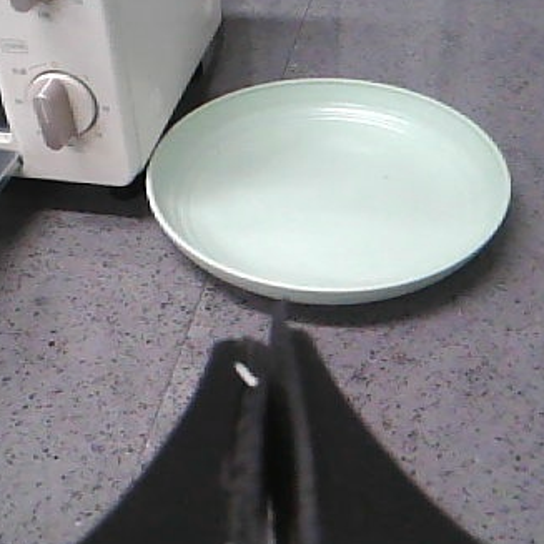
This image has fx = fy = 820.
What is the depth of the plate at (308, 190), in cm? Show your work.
Physical span ≈ 18.9 cm
Edges: (148, 191), (509, 191)
Span in pixels = 509 − 148 = 361 px
Depth = focal length × physical span / span in pixels = 820 × 18.9 / 361 = 42.9 cm
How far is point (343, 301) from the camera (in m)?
0.377
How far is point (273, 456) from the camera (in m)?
0.098
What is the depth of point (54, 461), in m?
0.336
